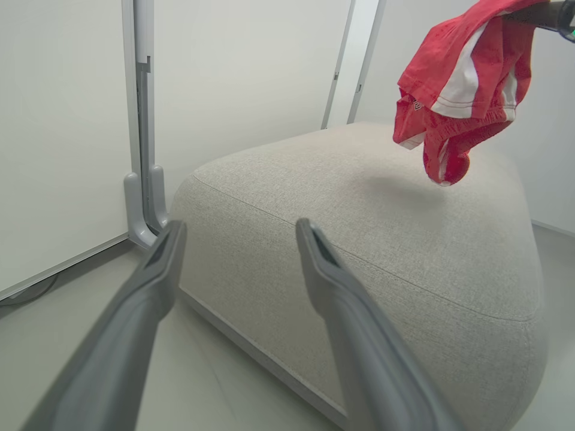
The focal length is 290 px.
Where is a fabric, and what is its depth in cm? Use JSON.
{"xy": [463, 81], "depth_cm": 29.3}
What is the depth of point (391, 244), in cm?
34.9
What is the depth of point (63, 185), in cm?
58.4
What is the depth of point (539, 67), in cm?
93.7
